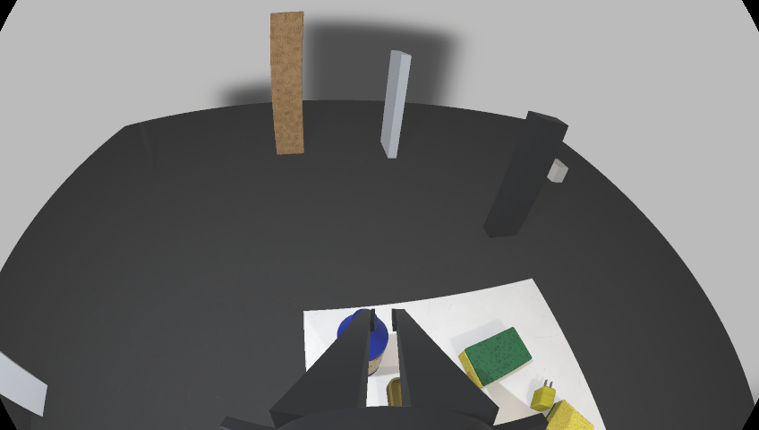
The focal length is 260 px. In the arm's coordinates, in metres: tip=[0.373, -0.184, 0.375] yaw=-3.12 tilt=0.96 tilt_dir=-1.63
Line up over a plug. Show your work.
Plug: pixel (543, 398)
Going straight down, the gripper lands at: (363, 392)
Offset right in the image: about 0.293 m
Offset up in the image: about -0.051 m
Image right, in the arm's axes = (cos(yaw), sin(yaw)) = (cos(-3.12), sin(-3.12)) = (-1.000, -0.022)
Image up, in the arm's axes = (-sin(yaw), cos(yaw)) = (0.022, -1.000)
Move = offset right * image right + offset up * image up = 0.293 * (-1.000, -0.022) + (-0.051) * (0.022, -1.000) = (-0.294, 0.045) m
Goal = tip + move = (0.373, -0.184) + (-0.294, 0.045) = (0.079, -0.139) m
Distance to move = sqrt((-0.294)^2 + 0.045^2) = 0.297 m
Already lined up (within 0.02 m)? 0.297 >= 0.02, so no
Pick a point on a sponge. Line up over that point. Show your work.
Sponge: pixel (494, 357)
Going straight down, the gripper lands at: (363, 392)
Offset right in the image: about 0.213 m
Offset up in the image: about 0.039 m
Image right, in the arm's axes = (cos(yaw), sin(yaw)) = (cos(-3.12), sin(-3.12)) = (-1.000, -0.022)
Image up, in the arm's axes = (-sin(yaw), cos(yaw)) = (0.022, -1.000)
Move = offset right * image right + offset up * image up = 0.213 * (-1.000, -0.022) + 0.039 * (0.022, -1.000) = (-0.212, -0.044) m
Goal = tip + move = (0.373, -0.184) + (-0.212, -0.044) = (0.161, -0.228) m
Distance to move = sqrt((-0.212)^2 + (-0.044)^2) = 0.217 m
Already lined up (within 0.02 m)? 0.217 >= 0.02, so no
